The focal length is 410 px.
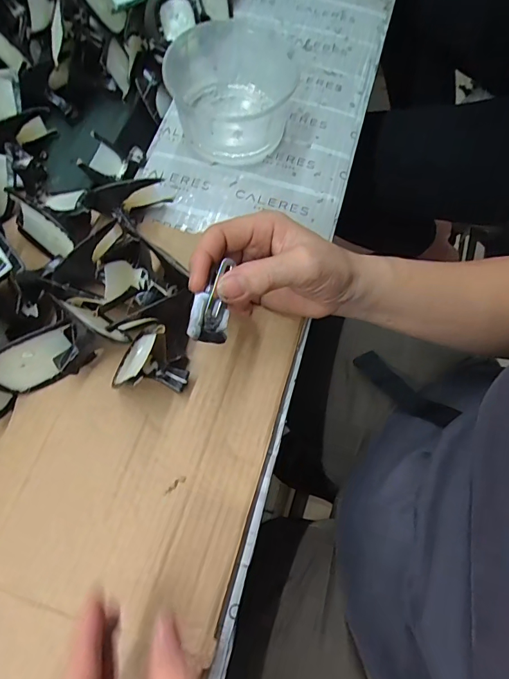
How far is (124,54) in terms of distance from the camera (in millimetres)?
447

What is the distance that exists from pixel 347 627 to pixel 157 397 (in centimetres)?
25.1

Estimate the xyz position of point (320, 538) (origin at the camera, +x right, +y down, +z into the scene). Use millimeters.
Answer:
(68, 205, 428)

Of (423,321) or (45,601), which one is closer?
(45,601)

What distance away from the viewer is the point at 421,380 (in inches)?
16.94

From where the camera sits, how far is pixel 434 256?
880mm

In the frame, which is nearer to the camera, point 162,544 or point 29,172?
point 162,544

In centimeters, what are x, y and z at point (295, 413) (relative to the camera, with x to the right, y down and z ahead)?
(7.1, 12.9, 72.5)

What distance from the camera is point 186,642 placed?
0.840ft

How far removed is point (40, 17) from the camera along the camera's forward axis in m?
0.41

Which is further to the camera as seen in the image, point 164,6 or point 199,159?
point 164,6

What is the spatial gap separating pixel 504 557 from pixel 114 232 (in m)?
0.33

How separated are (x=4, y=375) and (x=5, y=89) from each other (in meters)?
0.30

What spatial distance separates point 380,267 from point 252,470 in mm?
179

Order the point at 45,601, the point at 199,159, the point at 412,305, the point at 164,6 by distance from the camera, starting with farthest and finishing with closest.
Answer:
1. the point at 164,6
2. the point at 199,159
3. the point at 412,305
4. the point at 45,601

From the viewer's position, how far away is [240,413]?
31.2 centimetres

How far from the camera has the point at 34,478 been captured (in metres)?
0.29

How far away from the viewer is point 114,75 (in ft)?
1.44

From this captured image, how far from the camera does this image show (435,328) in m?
0.34

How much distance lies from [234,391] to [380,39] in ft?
1.52

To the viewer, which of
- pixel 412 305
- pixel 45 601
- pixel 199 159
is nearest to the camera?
pixel 45 601

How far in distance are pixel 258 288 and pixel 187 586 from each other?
198mm

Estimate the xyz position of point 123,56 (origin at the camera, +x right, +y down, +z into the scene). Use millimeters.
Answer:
(-141, -304, 446)
